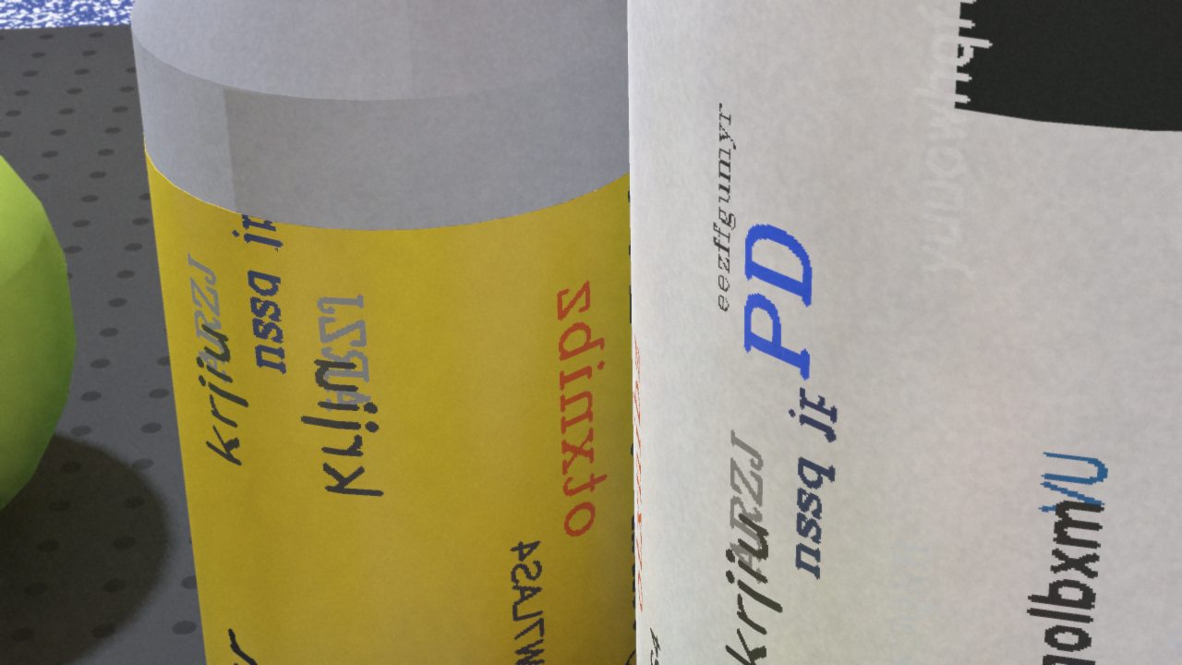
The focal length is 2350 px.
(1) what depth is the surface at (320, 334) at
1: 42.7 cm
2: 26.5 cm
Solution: 2: 26.5 cm
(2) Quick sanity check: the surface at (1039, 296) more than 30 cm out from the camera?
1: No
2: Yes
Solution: 1: No
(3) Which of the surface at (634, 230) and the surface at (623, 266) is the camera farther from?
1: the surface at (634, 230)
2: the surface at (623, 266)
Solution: 2: the surface at (623, 266)
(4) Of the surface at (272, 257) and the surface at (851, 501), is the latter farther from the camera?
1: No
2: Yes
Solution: 1: No
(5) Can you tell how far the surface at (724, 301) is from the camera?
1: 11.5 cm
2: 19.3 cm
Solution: 2: 19.3 cm
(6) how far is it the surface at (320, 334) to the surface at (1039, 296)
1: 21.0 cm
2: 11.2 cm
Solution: 2: 11.2 cm
